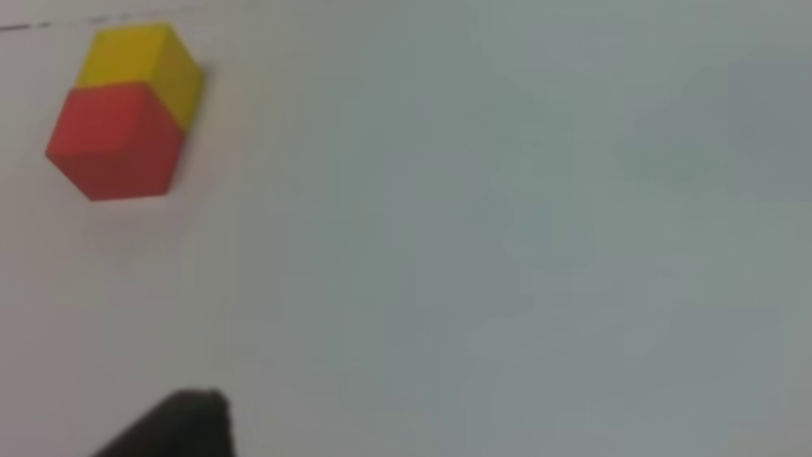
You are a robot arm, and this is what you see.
To centre the red cube at (117, 142) in the photo, should the camera be panned right or left? -> left
Moving the yellow cube at (150, 54) which way, left or right, would make it less off-centre in the picture? -> right
If the photo were read like a map with north at the top, which of the yellow cube at (150, 54) or the red cube at (117, 142) would be further north? -> the yellow cube
